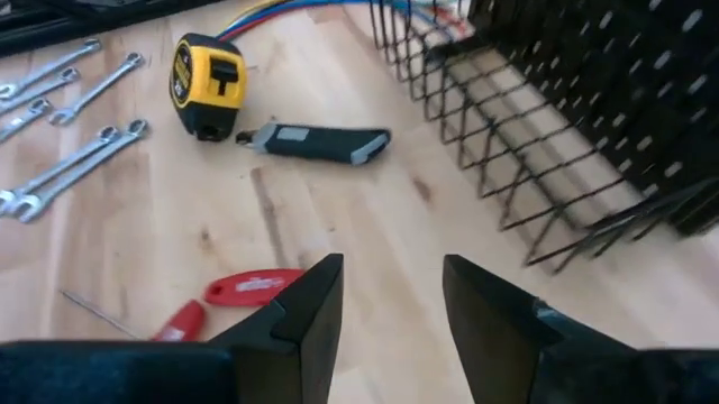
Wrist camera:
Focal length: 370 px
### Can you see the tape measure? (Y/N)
Y.

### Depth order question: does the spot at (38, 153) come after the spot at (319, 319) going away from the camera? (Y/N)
Y.

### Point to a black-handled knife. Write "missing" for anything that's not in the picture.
(320, 141)

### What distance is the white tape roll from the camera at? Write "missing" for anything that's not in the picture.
missing

